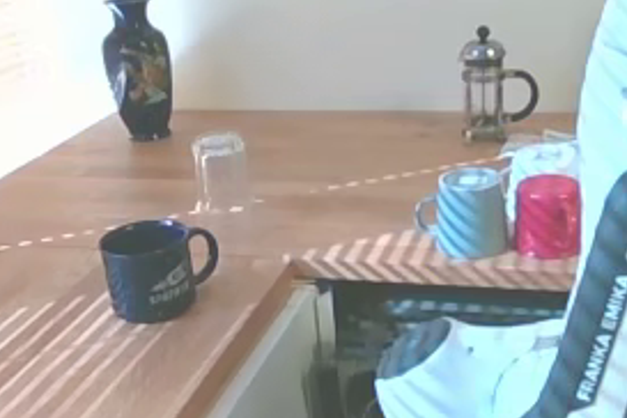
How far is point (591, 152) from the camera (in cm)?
56.4
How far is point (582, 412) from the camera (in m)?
0.560
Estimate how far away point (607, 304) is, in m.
0.542
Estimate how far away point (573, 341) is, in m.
0.553
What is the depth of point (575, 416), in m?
0.561
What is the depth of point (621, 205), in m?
0.532
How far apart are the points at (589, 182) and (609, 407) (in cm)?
13.8
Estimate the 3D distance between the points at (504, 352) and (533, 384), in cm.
5.0
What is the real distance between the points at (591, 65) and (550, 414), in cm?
22.0
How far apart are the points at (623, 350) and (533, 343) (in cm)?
12.5
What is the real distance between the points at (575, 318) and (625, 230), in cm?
6.1
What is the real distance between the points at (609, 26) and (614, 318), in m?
0.175
